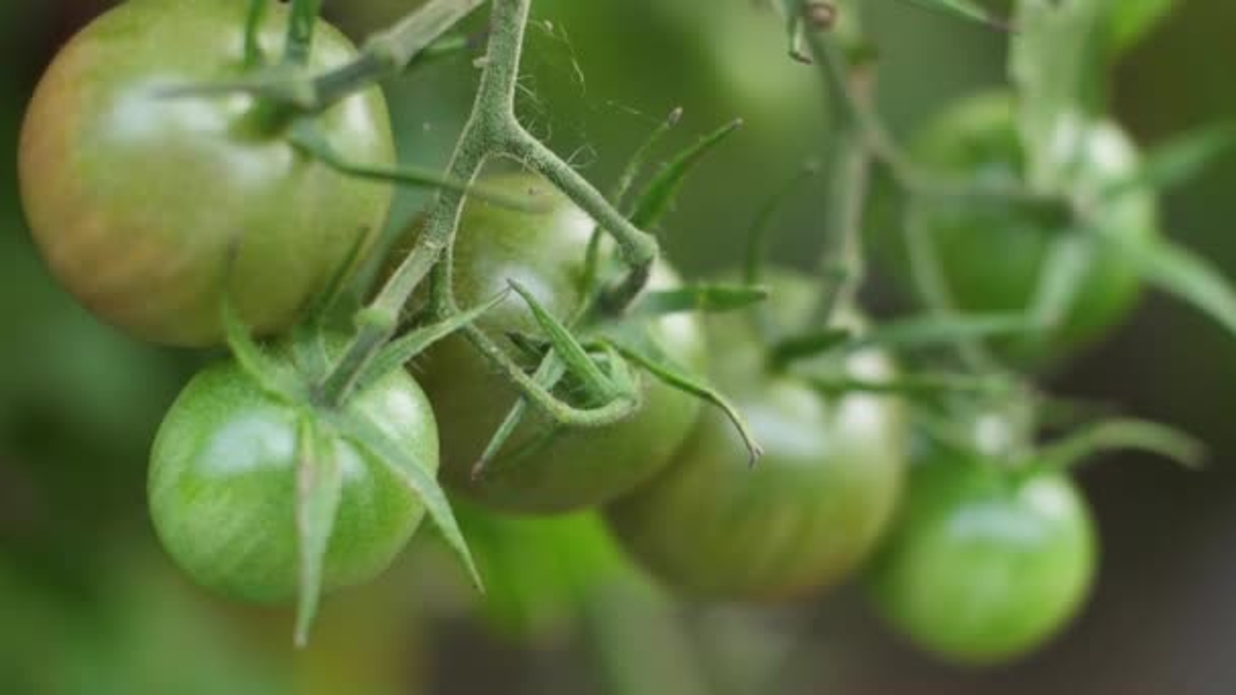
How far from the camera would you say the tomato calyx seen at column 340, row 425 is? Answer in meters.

Close to 0.219m.

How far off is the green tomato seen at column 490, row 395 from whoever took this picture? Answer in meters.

I'd say 0.242m.

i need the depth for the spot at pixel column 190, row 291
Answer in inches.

The depth is 8.6in.

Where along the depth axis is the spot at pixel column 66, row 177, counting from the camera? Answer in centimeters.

It's roughly 21.8cm from the lens.

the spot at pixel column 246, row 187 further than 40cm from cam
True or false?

false

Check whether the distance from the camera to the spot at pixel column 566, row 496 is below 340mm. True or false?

true

